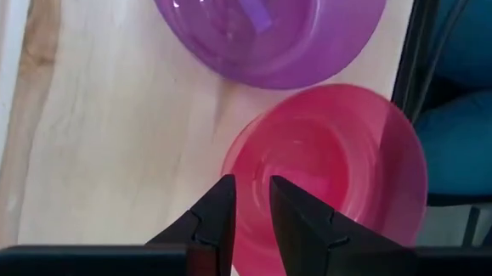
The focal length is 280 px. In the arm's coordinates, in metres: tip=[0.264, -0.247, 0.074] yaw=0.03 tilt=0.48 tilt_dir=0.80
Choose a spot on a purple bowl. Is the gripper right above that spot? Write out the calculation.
Purple bowl: at (277, 36)
Where the gripper would land: (204, 170)
Offset right in the image ≈ 0.044 m
Offset up in the image ≈ 0.085 m
Image right, in the arm's axes = (cos(yaw), sin(yaw)) = (cos(0.03), sin(0.03)) = (1.000, 0.030)
Image up, in the arm's axes = (-sin(yaw), cos(yaw)) = (-0.030, 1.000)
Move = offset right * image right + offset up * image up = 0.044 * (1.000, 0.030) + 0.085 * (-0.030, 1.000) = (0.041, 0.086) m
Goal = tip + move = (0.264, -0.247) + (0.041, 0.086) = (0.305, -0.161) m
Length of the move = sqrt(0.041^2 + 0.086^2) = 0.095 m
Lined up (within 0.02 m)? 0.095 >= 0.02, so no
